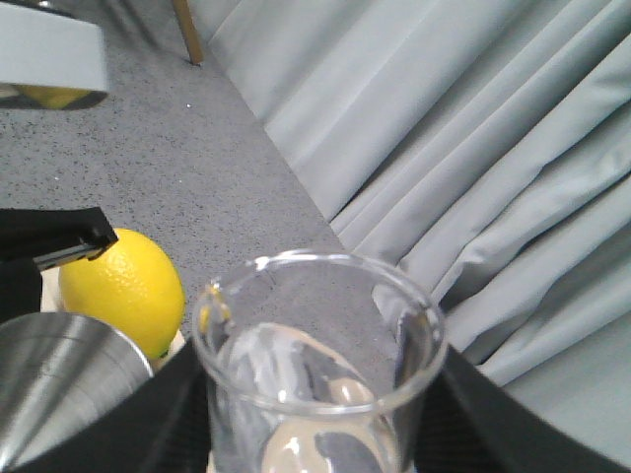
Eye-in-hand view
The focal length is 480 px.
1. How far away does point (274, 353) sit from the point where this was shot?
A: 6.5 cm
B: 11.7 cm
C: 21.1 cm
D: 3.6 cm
B: 11.7 cm
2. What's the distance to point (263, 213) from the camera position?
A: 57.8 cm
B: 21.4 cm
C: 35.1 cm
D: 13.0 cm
A: 57.8 cm
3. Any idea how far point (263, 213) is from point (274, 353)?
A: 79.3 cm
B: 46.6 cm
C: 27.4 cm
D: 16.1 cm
B: 46.6 cm
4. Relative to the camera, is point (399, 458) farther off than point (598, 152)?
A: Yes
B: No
B: No
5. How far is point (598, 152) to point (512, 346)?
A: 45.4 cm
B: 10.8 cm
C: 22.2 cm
C: 22.2 cm
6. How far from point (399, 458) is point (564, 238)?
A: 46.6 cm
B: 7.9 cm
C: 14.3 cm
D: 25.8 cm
A: 46.6 cm
